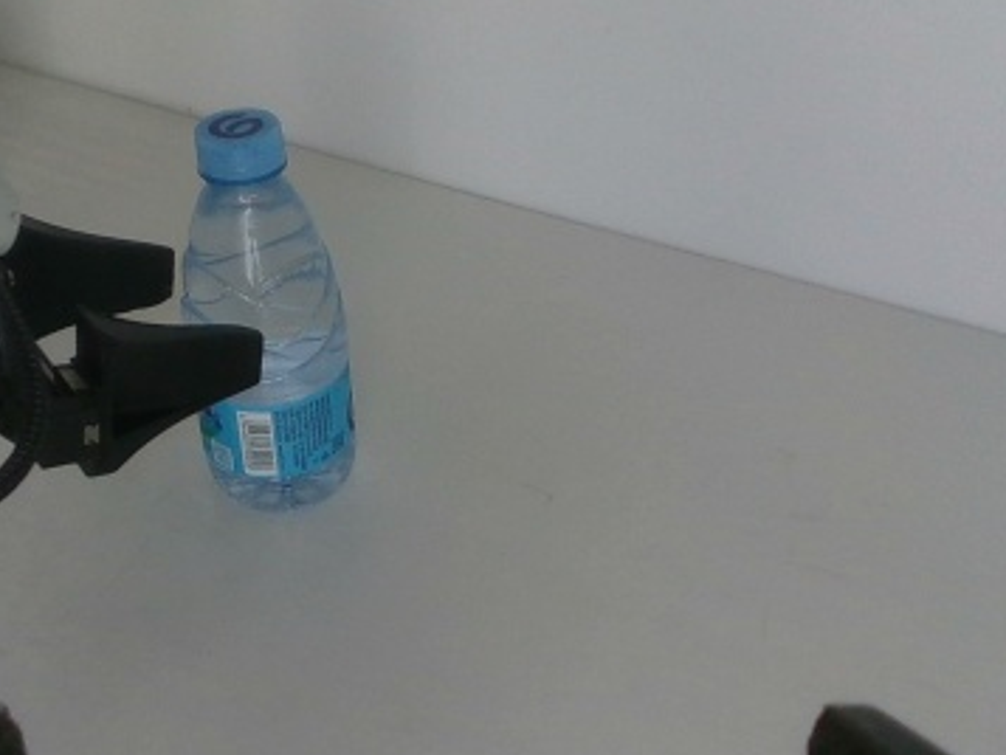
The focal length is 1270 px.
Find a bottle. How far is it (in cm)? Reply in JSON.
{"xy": [257, 277], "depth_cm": 47.3}
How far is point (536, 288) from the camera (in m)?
0.67
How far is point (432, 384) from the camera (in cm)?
61.3
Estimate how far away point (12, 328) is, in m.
0.37
